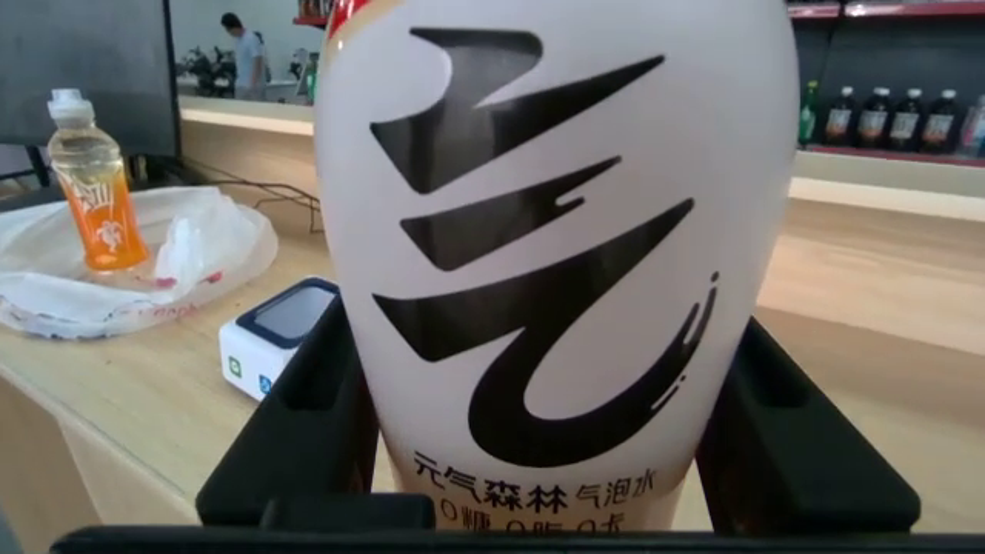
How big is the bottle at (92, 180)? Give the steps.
Actual size ≈ 21.2 cm
Edge pixels: (67, 90), (117, 269)
Size in pixels = √((117 - 67)² + (269 - 90)²) = 186 px
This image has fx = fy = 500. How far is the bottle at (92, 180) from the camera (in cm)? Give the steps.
Depth = focal length × actual size / size in pixels = 500 × 21.2 / 186 = 57.0 cm
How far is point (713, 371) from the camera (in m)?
0.07
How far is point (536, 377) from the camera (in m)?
0.07
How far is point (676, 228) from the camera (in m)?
0.06
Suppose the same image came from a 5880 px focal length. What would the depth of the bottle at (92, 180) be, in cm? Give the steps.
Depth = focal length × actual size / size in pixels = 5880 × 21.2 / 186 = 670.2 cm
